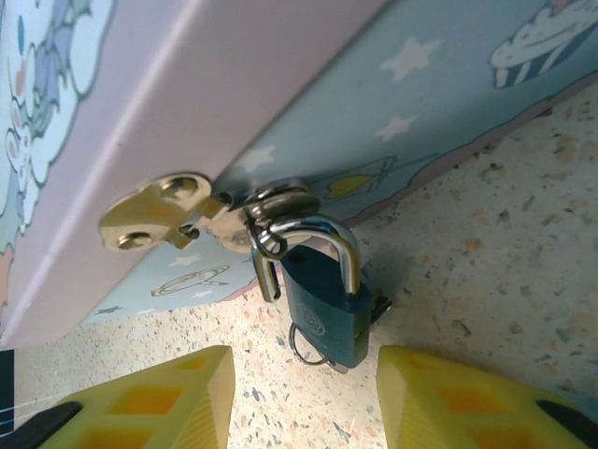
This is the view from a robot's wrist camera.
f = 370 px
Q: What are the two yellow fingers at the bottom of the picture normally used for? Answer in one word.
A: Gripping
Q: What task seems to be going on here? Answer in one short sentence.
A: A padlock is being put on or taken off the latch of a decorated box.
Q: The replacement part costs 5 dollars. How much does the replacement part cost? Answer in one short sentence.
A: The replacement part costs 5 dollars.
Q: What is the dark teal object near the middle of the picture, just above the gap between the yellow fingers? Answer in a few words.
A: An open padlock
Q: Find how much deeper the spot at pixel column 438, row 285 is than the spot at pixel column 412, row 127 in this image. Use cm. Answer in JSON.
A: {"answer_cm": 2.8}
